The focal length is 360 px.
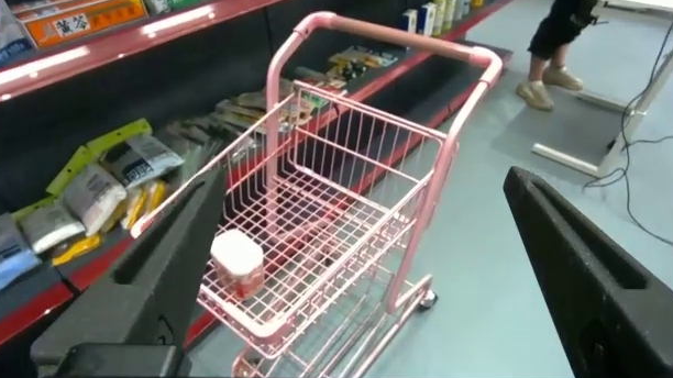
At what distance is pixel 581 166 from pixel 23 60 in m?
1.95

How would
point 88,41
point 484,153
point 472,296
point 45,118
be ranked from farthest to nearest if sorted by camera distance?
point 484,153, point 472,296, point 45,118, point 88,41

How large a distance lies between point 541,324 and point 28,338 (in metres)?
1.42

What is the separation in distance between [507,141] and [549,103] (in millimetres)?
428

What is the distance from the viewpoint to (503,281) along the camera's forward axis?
1288mm

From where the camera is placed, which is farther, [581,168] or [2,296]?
[581,168]

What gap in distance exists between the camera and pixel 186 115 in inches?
44.78

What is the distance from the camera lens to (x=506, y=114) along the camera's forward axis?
1.96m

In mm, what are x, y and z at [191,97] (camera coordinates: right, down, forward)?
(-455, -287, 1124)

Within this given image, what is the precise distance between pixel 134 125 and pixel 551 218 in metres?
1.09

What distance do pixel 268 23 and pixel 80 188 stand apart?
0.76m

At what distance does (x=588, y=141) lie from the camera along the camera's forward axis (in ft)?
5.94

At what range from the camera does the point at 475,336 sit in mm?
1152

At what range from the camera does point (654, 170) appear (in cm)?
166.0

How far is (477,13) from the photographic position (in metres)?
1.68

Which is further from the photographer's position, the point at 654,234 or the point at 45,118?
the point at 654,234

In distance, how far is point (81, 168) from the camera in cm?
93.1

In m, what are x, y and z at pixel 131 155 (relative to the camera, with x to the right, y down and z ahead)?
(-0.527, -0.085, 0.913)

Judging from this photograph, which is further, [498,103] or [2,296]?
[498,103]

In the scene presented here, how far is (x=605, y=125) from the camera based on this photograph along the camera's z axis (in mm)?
1896

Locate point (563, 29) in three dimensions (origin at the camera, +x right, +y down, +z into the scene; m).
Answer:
(1.124, -0.793, 1.774)

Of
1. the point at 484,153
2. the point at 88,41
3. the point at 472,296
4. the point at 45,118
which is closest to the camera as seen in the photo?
the point at 88,41

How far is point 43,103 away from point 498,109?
197.8cm
